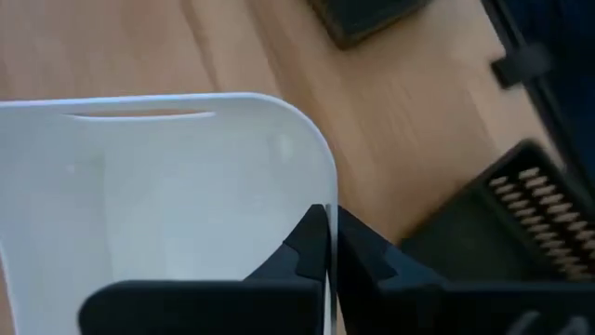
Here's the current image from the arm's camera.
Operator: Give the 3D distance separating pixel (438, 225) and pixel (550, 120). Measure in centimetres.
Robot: approximately 13.1 cm
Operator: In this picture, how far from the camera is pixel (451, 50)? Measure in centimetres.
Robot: approximately 24.7 cm
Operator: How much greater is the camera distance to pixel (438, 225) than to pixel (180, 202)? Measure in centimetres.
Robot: approximately 4.4 cm
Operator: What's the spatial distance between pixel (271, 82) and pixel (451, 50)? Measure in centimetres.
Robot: approximately 15.1 cm
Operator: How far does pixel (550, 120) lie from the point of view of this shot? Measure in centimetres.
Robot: approximately 24.2 cm
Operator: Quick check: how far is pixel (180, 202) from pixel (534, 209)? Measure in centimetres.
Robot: approximately 25.4 cm
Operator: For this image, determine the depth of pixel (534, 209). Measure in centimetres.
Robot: approximately 22.6 cm
